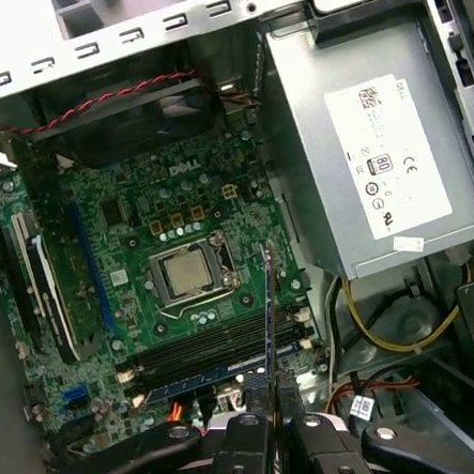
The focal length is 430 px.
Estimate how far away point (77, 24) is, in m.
0.341
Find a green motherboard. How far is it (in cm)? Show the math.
Pixel: (146, 246)
Endpoints: (6, 308), (286, 233)
Size in the image = √((286 - 6)² + (308 - 233)²) = 290 px
Actual size ≈ 24.1 cm
Depth = focal length × actual size / size in the image = 430 × 24.1 / 290 = 35.7 cm
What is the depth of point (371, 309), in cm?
36.3
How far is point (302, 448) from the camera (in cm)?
9.8
